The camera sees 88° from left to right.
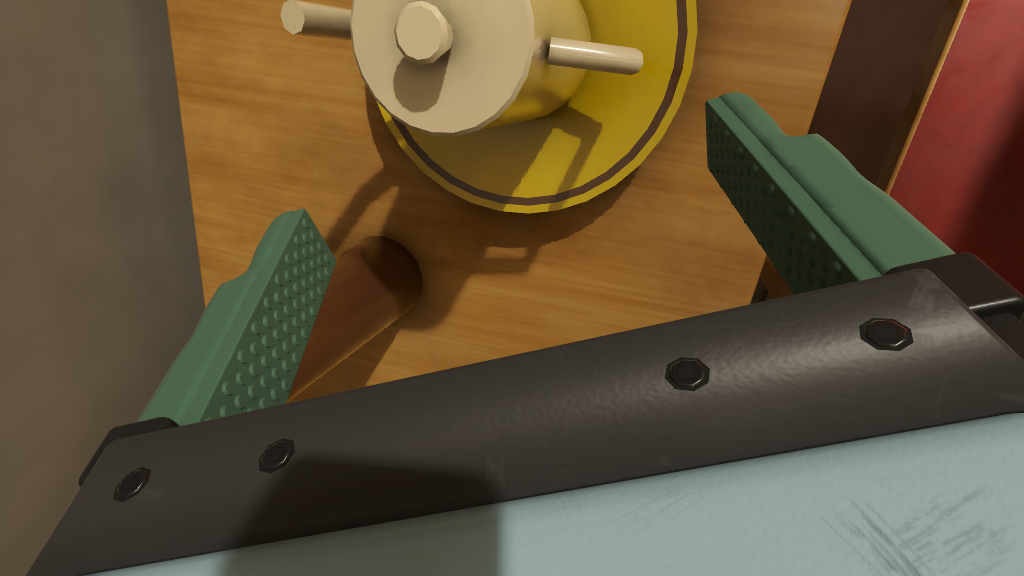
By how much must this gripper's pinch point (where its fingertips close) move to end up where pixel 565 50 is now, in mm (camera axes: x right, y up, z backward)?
(27, 83, -101)

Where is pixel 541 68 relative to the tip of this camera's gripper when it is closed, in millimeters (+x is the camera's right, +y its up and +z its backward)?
(17, 78, -110)

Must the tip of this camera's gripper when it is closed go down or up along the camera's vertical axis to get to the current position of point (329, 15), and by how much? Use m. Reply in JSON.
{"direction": "up", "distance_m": 0.115}

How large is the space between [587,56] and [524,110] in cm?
4.9

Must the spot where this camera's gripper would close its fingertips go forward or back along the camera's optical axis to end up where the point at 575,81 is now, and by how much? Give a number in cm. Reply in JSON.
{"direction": "forward", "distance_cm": 21.4}

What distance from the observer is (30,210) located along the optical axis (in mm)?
464

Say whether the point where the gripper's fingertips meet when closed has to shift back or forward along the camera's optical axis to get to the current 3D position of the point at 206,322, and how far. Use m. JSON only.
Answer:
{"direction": "back", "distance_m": 0.032}

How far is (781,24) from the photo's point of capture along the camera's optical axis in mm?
373

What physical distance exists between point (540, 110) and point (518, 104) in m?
0.079

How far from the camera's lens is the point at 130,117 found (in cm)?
53.7

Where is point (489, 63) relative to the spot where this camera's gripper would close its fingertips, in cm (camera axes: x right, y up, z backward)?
(-0.8, 7.1, -8.6)

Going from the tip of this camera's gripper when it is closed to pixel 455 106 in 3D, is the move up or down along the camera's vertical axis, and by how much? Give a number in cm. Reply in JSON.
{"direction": "up", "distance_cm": 5.5}

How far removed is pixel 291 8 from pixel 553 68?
0.135 meters

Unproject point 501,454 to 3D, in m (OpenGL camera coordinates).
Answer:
(-0.001, -0.018, -0.058)

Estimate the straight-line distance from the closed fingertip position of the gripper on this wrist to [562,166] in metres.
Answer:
0.270

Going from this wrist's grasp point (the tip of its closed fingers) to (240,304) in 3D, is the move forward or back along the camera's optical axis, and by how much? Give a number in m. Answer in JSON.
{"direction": "back", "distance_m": 0.030}

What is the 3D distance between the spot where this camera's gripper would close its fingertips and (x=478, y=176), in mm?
283

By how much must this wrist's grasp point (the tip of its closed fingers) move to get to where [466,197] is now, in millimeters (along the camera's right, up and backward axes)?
(-34, 45, -280)

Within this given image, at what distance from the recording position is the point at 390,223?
503mm

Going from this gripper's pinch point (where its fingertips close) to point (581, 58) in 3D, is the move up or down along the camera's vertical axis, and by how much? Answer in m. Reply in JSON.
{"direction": "up", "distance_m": 0.080}
